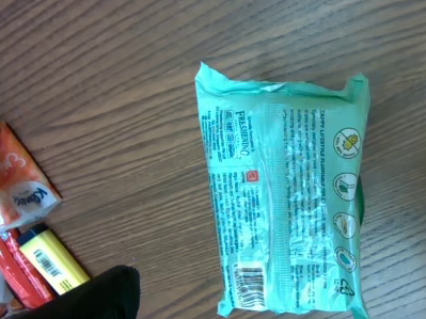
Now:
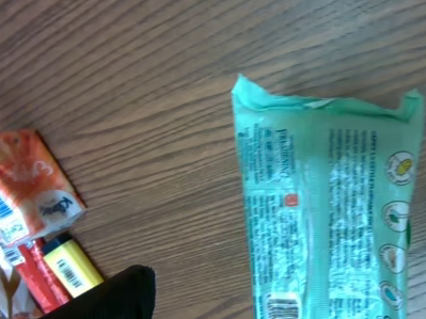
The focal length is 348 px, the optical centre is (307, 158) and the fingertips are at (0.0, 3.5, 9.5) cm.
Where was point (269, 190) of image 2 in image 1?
[232, 167]
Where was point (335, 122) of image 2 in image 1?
[288, 103]
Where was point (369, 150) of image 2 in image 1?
[319, 128]
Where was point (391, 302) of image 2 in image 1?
[345, 265]
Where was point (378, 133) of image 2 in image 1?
[326, 112]
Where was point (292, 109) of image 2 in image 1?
[249, 93]
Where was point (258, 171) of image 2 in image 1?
[221, 150]
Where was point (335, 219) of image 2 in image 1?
[292, 192]
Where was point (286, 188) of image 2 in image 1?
[247, 165]
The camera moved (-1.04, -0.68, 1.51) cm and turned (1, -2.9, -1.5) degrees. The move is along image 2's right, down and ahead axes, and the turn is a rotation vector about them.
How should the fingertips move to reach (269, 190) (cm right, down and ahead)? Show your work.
Match in image 1: (232, 167)
Lens distortion: small
Corrected for the turn = (232, 167) rotated by (-1, 2.9, 1.5) degrees = (250, 171)
Disparity in x = 250 - 269 = -19 px
Pixels from centre = 250 - 307 = -57 px
Depth = (focal length * move right - pixels from centre * move ahead) / disparity = (348 * (-1.04) - (-57) * 1.51) / (-19) = (-361.92 - (-86.07)) / (-19) = -275.85 / (-19) = 14.5 cm
Right of the camera = (x - centre x) * depth / focal length = (269 - 307) * 14.5 / 348 = -1.6 cm
Down from the camera = (y - centre y) * depth / focal length = (190 - 158) * 14.5 / 348 = 1.3 cm
Offset = (right, down, depth) - fingertips = (-1.6, 1.3, 14.5) - (0.0, 3.5, 9.5) = (-1.6, -2.2, 5.0) cm
Between the fingers? no
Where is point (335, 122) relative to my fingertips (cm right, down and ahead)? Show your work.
Match in image 1: (288, 103)
Lens distortion: small
Corrected for the turn = (288, 103) rotated by (-1, 2.9, 1.5) degrees = (307, 109)
Disparity in x = 307 - 335 = -28 px
Pixels from centre = 307 - 307 = 0 px
Depth = (focal length * move right - pixels from centre * move ahead) / disparity = (348 * (-1.04) - 0 * 1.51) / (-28) = (-361.92 - 0) / (-28) = -361.92 / (-28) = 12.9 cm
Right of the camera = (x - centre x) * depth / focal length = (335 - 307) * 12.9 / 348 = 1.0 cm
Down from the camera = (y - centre y) * depth / focal length = (122 - 158) * 12.9 / 348 = -1.3 cm
Offset = (right, down, depth) - fingertips = (1.0, -1.3, 12.9) - (0.0, 3.5, 9.5) = (1.0, -4.8, 3.4) cm
Between the fingers? no
